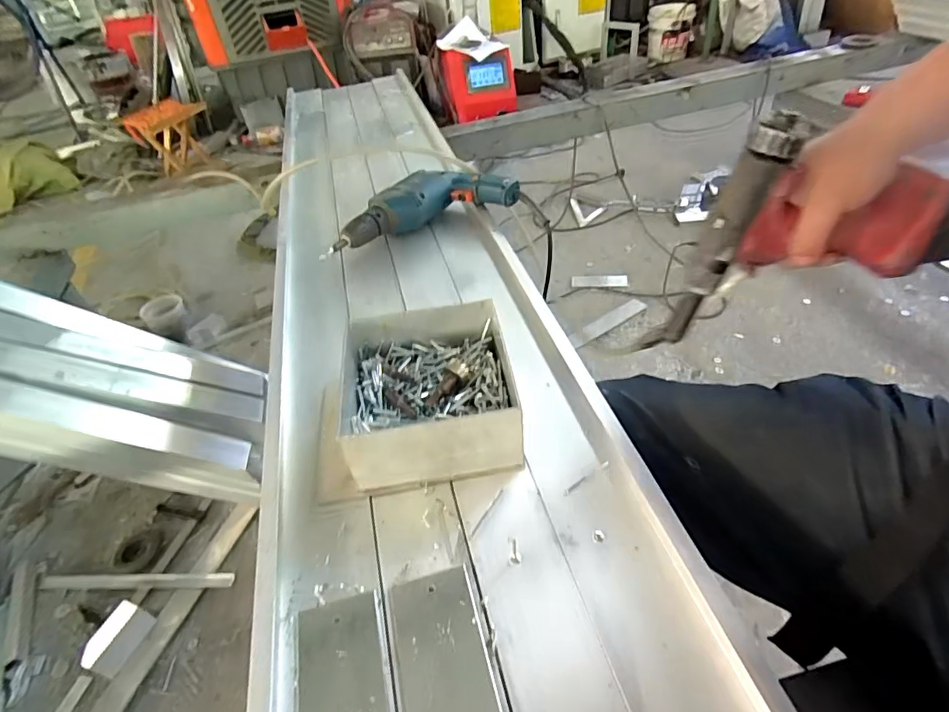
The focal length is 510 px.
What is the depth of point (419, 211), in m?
0.74
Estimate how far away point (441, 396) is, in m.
0.44
